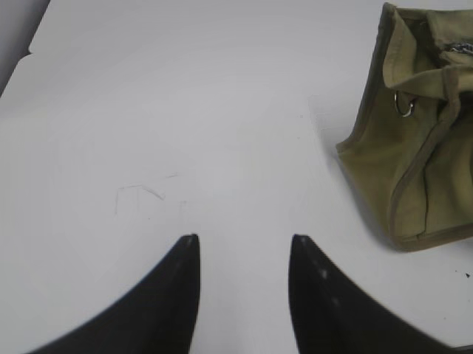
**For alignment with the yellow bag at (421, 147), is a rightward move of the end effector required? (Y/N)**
Y

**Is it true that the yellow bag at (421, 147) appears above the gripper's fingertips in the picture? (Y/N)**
Y

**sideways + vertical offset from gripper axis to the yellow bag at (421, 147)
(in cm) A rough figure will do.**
15 cm right and 2 cm down

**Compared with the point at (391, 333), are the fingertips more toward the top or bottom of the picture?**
top

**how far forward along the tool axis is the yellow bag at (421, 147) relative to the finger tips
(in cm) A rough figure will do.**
approximately 19 cm

